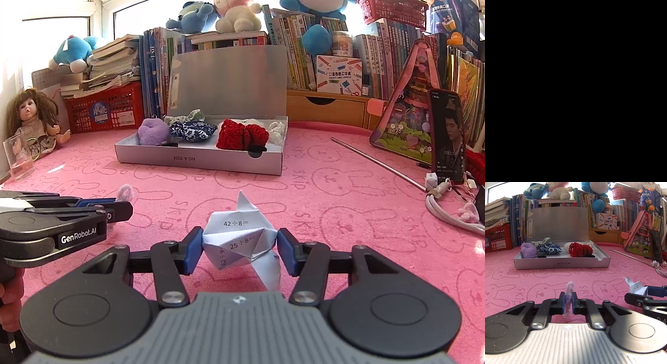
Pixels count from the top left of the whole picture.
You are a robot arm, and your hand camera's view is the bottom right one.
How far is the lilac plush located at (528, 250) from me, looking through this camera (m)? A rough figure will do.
0.34 meters
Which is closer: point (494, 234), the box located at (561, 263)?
the box located at (561, 263)
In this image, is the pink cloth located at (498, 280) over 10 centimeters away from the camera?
yes
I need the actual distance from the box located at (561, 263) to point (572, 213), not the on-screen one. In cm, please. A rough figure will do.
33 centimeters
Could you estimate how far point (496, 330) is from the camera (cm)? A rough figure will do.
4 centimeters
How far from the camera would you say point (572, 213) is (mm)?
480 millimeters
